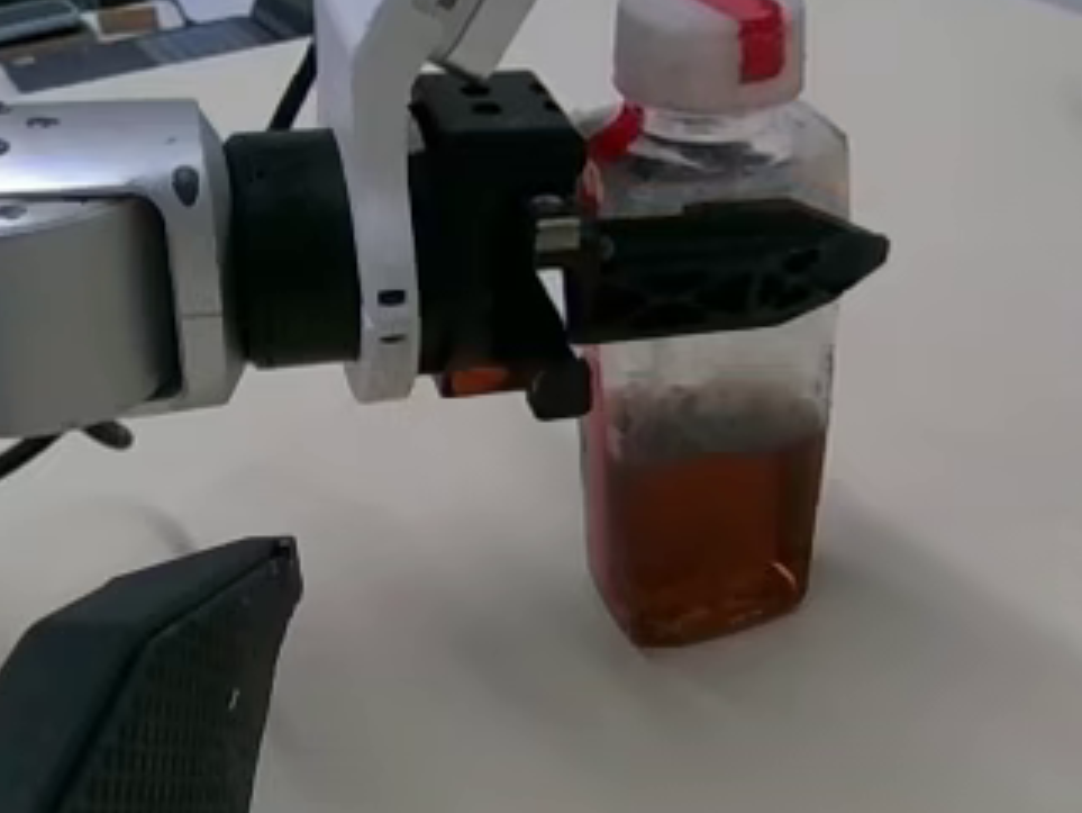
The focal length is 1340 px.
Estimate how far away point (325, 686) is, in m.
0.327
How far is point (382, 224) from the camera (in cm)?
25.4
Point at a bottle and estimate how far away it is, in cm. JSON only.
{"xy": [702, 433], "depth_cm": 29.9}
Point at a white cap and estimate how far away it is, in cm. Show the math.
Pixel: (709, 38)
Endpoints: (618, 42), (803, 42)
Size in the image = 803 − 618 = 185 px
True size ≈ 3.7 cm
Depth = focal length × true size / size in the image = 1340 × 3.7 / 185 = 26.8 cm
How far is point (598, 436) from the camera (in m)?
0.305
